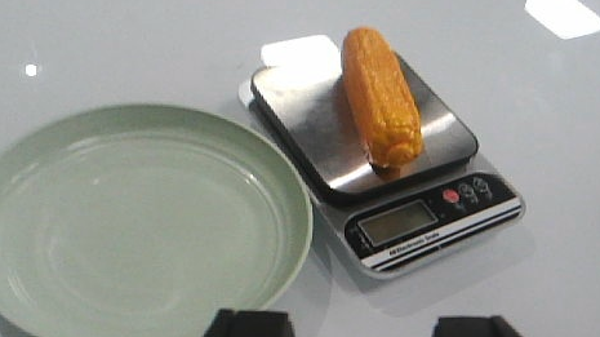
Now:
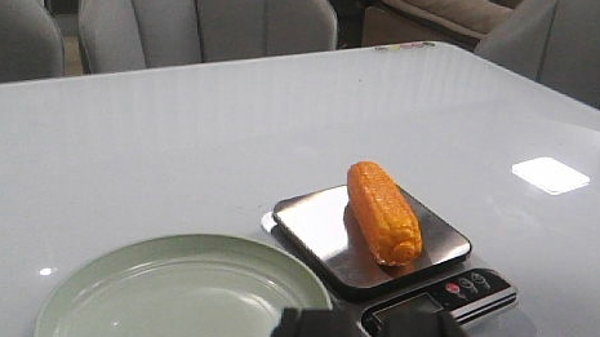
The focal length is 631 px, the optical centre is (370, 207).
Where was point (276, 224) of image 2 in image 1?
[255, 97]
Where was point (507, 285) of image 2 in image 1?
[512, 196]
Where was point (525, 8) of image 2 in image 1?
out of view
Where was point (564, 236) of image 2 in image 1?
[580, 130]
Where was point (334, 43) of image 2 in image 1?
out of view
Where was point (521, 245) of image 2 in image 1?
[532, 139]
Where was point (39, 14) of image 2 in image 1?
out of view
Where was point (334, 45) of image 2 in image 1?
out of view
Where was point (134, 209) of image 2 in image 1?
[88, 62]
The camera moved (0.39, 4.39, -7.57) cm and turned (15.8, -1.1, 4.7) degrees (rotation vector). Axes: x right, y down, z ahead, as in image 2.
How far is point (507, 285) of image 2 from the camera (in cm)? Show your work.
In image 1: (512, 196)
Lens distortion: small
Corrected for the turn = (512, 196) rotated by (-15.8, 1.1, -4.7) degrees = (535, 361)
Shift in y = 361 - 285 = 76 px
Pixels from centre = 361 - 207 = 154 px
Depth = (focal length * move down - pixels from centre * move ahead) / shift = (631 * 4.39 - 154 * (-7.57)) / 76 = (2770.09 - (-1165.78)) / 76 = 3935.87 / 76 = 51.8 cm
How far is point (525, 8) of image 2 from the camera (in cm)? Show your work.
In image 1: out of view, so can't triangulate
Estimated depth ≈ 118.3 cm
